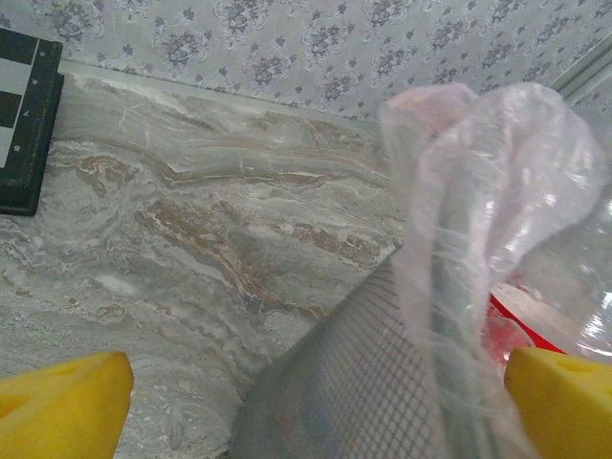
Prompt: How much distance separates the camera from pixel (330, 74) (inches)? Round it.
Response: 22 inches

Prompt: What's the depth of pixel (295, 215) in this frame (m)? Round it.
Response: 0.45 metres

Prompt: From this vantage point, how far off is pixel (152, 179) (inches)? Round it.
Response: 15 inches

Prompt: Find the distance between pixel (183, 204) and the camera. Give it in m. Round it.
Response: 0.39 metres

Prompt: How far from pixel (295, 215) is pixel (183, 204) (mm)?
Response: 130 millimetres

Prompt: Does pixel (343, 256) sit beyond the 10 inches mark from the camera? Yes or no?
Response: yes

